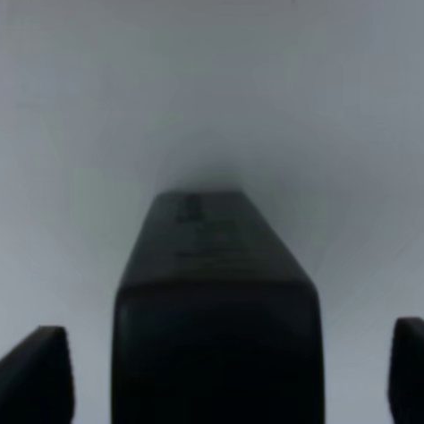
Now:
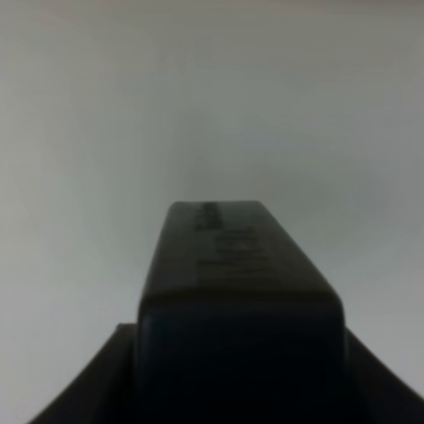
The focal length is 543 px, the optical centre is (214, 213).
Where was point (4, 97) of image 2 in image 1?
out of view
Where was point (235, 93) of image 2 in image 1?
[126, 68]
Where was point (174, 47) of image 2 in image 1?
[41, 15]
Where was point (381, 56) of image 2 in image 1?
[305, 11]
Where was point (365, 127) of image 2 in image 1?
[292, 101]
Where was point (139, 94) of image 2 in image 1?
[1, 77]
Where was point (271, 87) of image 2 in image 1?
[170, 58]
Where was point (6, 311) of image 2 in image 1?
out of view
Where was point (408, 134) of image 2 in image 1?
[346, 106]
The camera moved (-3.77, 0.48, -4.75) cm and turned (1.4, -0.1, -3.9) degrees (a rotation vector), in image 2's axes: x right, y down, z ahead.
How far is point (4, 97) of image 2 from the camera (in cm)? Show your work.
Same point in image 1: out of view, so can't triangulate
Depth ≈ 23.5 cm
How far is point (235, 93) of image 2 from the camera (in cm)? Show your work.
Same point in image 1: (126, 68)
Lens distortion: small
Corrected for the turn = (126, 68) rotated by (-1.4, 0.1, 3.9) degrees = (137, 77)
Parallax in x = 137 - 235 = -98 px
Pixels from centre = 137 - 214 = -77 px
Depth = (focal length × move right - pixels from centre × move ahead) / parallax = (543 × (-3.77) - (-77) × (-4.75)) / (-98) = (-2047.11 - 365.75) / (-98) = -2412.86 / (-98) = 24.6 cm
